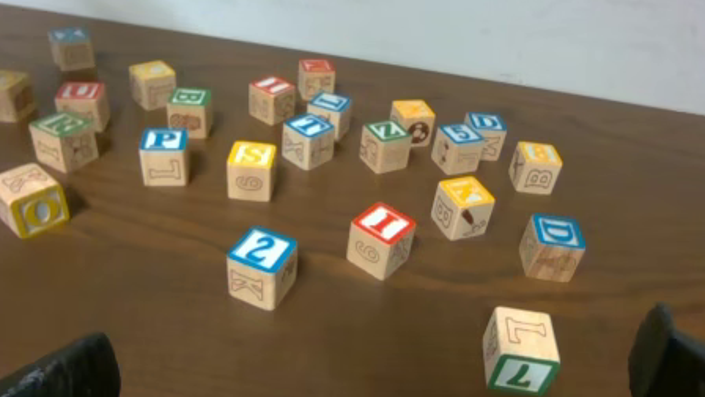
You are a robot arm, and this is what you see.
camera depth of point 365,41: 586 millimeters
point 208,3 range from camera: 583 millimeters
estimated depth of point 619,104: 579 millimeters
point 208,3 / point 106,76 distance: 154 millimeters
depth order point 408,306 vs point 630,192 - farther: Point 630,192
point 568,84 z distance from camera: 586 millimeters
